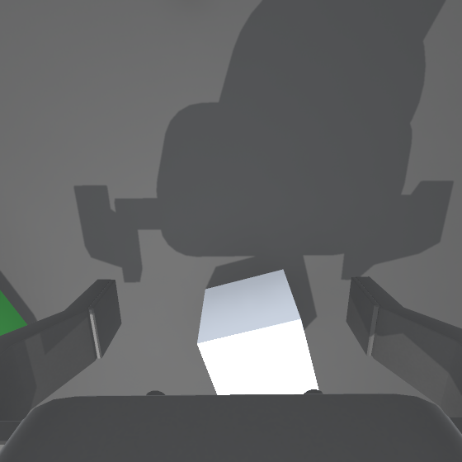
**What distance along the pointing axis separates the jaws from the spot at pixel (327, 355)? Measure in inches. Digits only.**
1.0

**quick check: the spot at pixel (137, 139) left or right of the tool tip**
left

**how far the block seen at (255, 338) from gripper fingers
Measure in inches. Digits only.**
0.8

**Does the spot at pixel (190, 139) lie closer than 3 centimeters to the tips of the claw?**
Nope.

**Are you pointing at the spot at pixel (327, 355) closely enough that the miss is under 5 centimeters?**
Nope.

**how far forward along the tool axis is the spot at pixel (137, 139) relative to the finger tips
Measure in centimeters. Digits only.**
2.3

